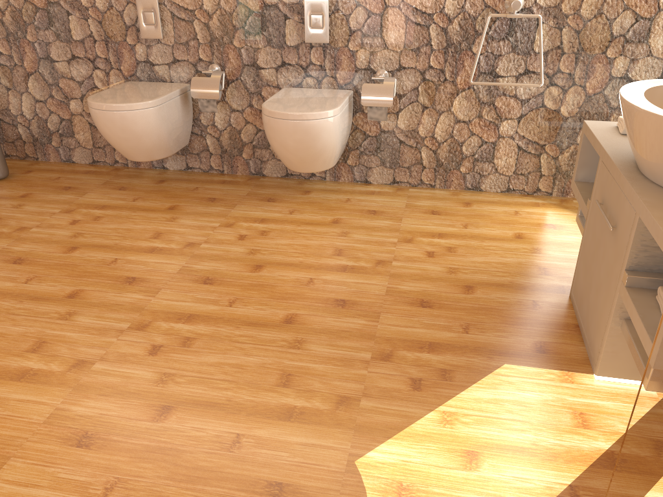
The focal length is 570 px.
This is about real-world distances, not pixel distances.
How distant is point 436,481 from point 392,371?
16.3 inches

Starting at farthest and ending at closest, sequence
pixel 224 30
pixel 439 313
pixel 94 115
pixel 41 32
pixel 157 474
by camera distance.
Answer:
pixel 41 32, pixel 224 30, pixel 94 115, pixel 439 313, pixel 157 474

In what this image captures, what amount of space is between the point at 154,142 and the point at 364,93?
3.49 feet

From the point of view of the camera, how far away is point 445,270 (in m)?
2.30

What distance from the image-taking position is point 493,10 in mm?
2618

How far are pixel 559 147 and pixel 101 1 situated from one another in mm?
2439

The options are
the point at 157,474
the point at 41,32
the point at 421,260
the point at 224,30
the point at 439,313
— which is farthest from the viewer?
the point at 41,32

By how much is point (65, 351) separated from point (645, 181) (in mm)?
1808

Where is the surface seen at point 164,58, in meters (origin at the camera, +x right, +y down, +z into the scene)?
(-0.88, -1.00, 3.03)

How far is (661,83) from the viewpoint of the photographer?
1.76 meters

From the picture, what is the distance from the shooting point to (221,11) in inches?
113

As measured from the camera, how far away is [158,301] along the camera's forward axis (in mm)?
2098

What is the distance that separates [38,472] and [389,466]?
2.83 ft

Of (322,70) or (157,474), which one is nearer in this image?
(157,474)

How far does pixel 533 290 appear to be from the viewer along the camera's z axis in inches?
84.8

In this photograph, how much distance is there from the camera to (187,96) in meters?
3.04

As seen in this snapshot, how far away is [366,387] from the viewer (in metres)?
1.68

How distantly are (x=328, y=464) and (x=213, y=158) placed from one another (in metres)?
2.20

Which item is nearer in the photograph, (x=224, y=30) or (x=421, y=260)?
(x=421, y=260)

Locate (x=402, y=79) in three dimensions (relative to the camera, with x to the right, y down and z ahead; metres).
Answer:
(0.35, -0.83, 2.84)

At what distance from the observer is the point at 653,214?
4.52ft

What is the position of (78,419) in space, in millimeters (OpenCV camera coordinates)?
(-690, 467, 1567)
